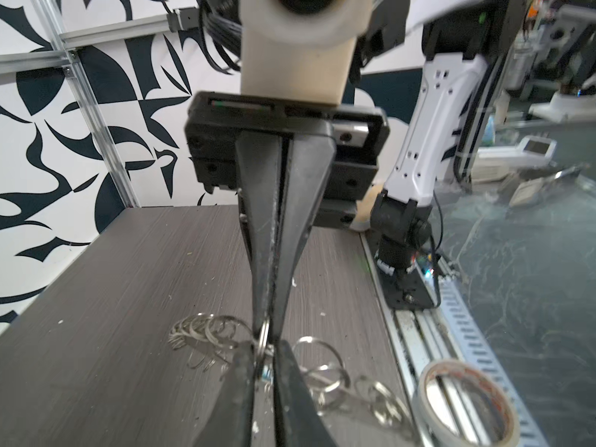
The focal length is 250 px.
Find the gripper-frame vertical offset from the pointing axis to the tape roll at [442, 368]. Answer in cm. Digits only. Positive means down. 22.6
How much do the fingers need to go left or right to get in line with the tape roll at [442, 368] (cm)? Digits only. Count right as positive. 23.7
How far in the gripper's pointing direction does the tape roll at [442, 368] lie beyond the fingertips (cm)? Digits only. 14.1
